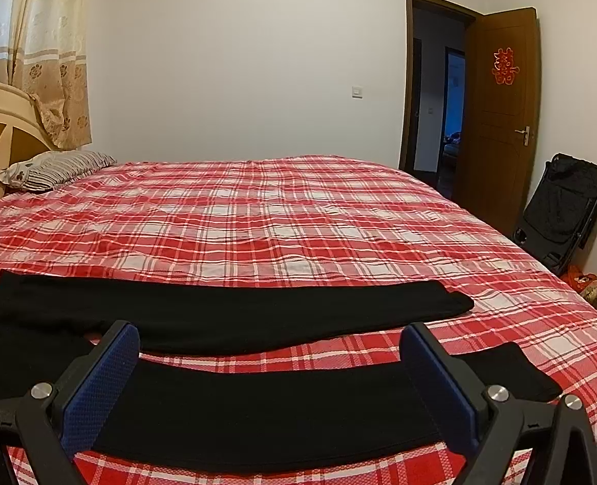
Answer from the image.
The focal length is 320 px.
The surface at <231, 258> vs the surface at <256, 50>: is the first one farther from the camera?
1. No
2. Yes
1
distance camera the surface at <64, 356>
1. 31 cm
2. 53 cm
1
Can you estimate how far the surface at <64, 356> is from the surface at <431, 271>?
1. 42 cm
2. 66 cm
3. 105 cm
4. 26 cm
2
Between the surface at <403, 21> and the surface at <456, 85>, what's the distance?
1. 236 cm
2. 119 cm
1
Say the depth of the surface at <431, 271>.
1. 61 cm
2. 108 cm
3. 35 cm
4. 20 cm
1
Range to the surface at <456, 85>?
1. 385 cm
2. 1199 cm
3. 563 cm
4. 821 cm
1
